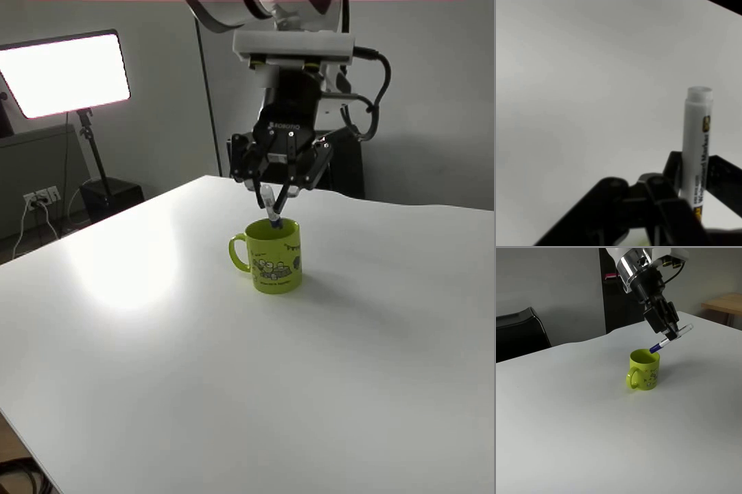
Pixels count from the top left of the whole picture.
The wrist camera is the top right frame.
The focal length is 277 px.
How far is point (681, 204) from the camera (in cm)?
10.2
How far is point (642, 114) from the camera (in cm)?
35.1
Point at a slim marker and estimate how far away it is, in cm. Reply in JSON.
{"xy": [696, 144], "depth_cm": 14.6}
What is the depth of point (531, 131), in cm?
32.1
